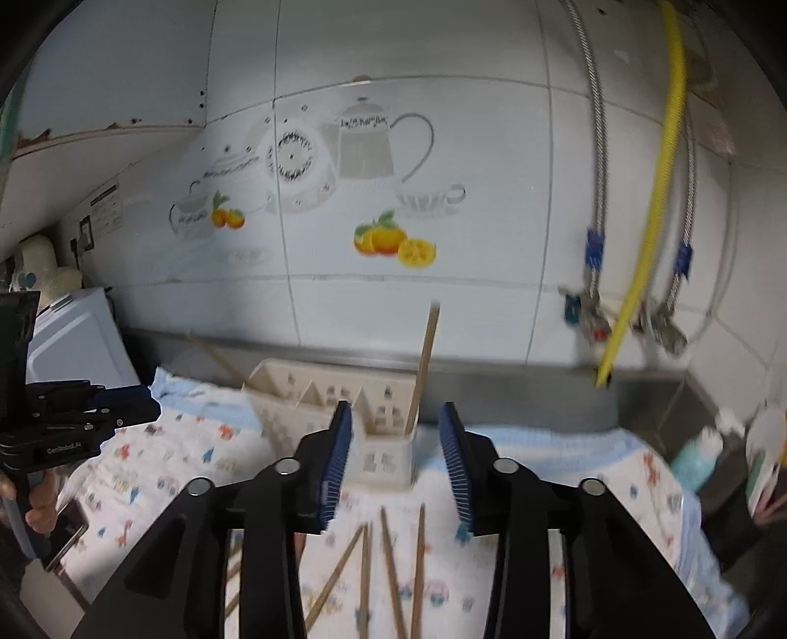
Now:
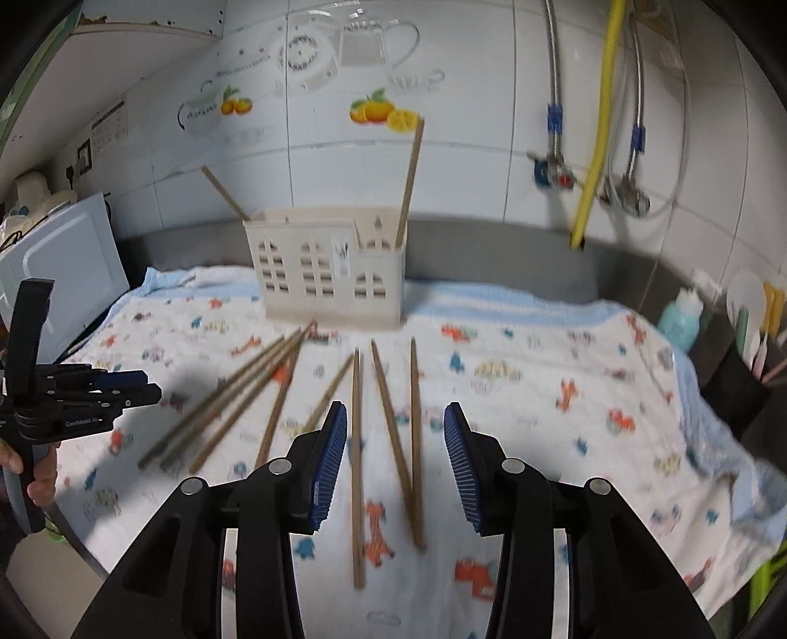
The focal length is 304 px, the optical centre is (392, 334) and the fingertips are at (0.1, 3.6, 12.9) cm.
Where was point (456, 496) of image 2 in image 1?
out of view
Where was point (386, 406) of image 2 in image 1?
[392, 581]
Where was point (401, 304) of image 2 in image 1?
[412, 464]
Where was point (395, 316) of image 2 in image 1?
[405, 482]
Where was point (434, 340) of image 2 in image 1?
[443, 504]
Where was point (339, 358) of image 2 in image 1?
[350, 527]
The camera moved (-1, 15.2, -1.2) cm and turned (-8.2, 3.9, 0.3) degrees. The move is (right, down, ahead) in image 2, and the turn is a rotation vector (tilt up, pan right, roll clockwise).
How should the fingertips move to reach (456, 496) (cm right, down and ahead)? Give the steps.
Match in image 1: out of view, so can't triangulate
Depth by eye ~ 21.0 cm
Right of the camera ~ 5.0 cm
Down from the camera ~ 12.8 cm
From the fingertips = (right, down, depth) - fingertips = (5.0, 12.8, 21.0) - (0.1, 3.6, 12.9) = (4.9, 9.2, 8.1) cm
Between the fingers? no
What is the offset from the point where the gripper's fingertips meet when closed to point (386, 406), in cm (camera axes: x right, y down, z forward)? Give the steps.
Match in image 1: (392, 581)
Lens distortion: too large to triangulate
Depth by eye ~ 28.0 cm
Right of the camera ~ -0.6 cm
Down from the camera ~ 6.8 cm
From the fingertips = (right, down, depth) - fingertips = (-0.6, 6.8, 28.0) - (0.1, 3.6, 12.9) = (-0.7, 3.2, 15.1) cm
Between the fingers? no
